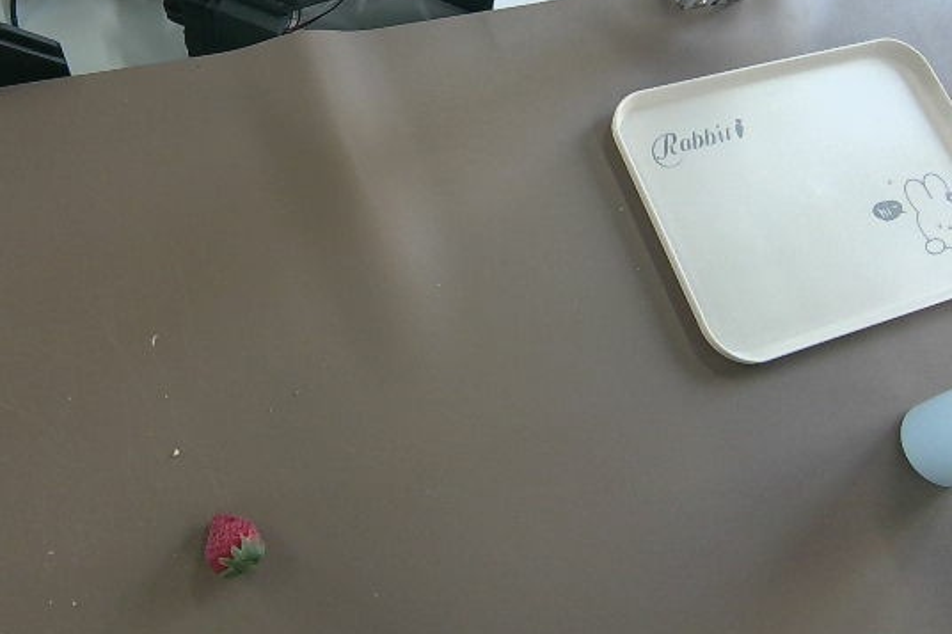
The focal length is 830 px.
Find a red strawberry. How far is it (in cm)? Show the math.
Location: (235, 547)
Edge pixels: (206, 546), (263, 546)
Span in the image = 263 - 206 = 57 px
Real span ~ 3.2 cm
Distance = focal length * real span / span in the image = 830 * 3.2 / 57 = 46.6 cm
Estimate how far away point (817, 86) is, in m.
0.685
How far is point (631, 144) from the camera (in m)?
0.633
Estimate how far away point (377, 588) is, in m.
0.490
